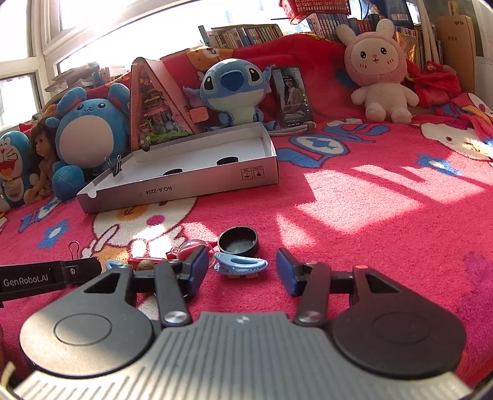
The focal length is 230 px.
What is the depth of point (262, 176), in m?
0.274
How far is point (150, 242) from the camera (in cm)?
21.5
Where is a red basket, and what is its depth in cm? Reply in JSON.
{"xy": [296, 10], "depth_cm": 48.7}
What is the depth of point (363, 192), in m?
0.223
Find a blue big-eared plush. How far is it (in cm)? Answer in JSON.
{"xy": [93, 127], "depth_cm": 42.8}
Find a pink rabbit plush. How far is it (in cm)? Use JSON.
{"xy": [373, 57], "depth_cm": 40.4}
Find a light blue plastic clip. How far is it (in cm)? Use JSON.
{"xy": [230, 264], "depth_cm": 15.0}
